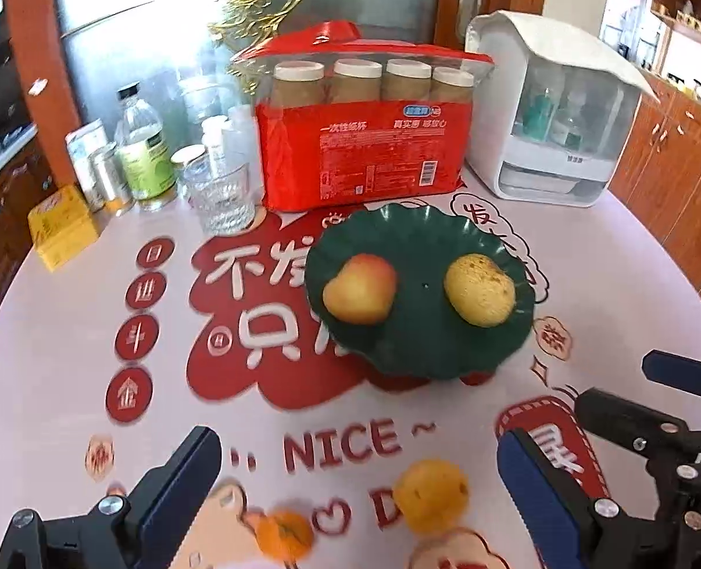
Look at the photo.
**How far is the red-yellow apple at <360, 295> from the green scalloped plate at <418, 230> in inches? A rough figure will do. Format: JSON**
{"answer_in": 7}

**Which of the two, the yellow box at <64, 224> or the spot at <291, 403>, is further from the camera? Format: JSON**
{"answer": "yellow box at <64, 224>"}

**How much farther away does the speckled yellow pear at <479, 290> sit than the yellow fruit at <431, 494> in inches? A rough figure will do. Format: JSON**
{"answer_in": 5}

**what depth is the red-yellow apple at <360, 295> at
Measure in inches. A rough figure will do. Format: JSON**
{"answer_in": 12}

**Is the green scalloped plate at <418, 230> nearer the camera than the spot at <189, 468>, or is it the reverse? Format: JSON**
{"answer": "spot at <189, 468>"}

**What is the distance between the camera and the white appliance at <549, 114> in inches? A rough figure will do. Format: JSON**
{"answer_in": 17}

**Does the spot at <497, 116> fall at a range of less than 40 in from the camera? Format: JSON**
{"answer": true}

